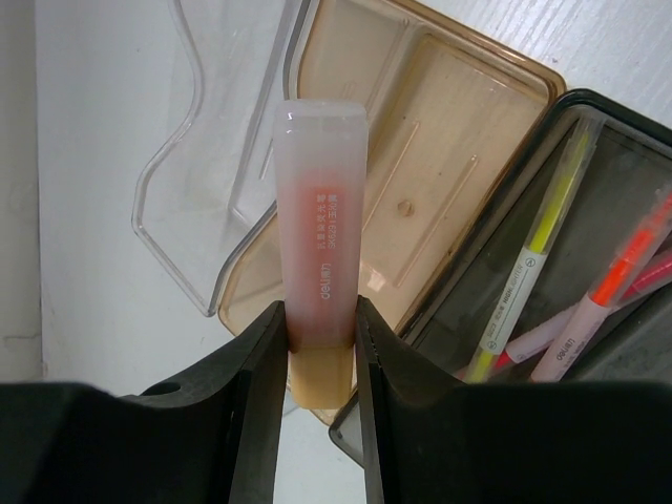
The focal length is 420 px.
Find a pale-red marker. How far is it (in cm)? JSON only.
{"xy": [319, 189], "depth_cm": 10.9}
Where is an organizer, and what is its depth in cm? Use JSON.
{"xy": [463, 137], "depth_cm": 18.0}
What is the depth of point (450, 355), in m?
0.21
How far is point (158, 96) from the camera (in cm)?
28.8
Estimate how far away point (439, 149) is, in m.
0.19
